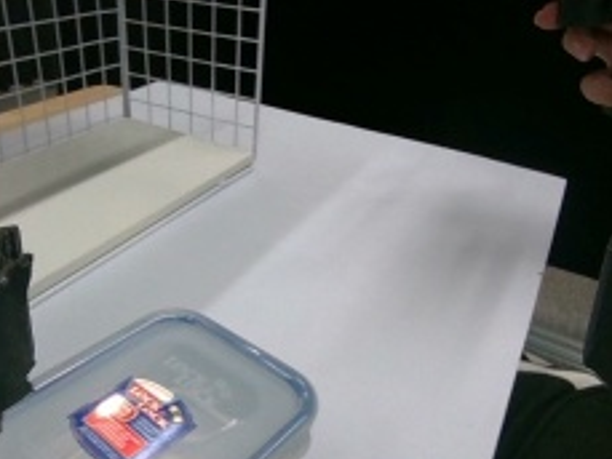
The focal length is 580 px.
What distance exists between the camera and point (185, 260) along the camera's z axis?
1.295 ft

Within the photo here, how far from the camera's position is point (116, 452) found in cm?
19.4

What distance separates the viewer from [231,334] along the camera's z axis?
0.839 ft

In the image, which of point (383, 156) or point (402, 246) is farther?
point (383, 156)

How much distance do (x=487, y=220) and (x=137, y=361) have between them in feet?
1.142

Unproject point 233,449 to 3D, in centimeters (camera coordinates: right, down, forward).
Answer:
(-2.6, 7.8, 20.3)

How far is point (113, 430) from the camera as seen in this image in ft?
0.661

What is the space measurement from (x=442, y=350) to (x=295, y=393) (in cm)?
13.8

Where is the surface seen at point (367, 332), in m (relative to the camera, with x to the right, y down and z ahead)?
(0.036, 0.061, 0.350)

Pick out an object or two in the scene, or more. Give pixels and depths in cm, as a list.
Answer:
- box [142,438]: 20.1 cm

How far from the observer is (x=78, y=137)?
0.532m

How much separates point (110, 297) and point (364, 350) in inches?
6.17

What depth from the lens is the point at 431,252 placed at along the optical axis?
44.1 cm

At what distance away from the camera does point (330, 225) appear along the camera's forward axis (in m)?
0.460

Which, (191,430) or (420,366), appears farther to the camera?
(420,366)

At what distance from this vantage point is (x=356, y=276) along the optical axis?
0.401 metres

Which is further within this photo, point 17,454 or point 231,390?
point 231,390

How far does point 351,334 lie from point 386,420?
0.065 meters
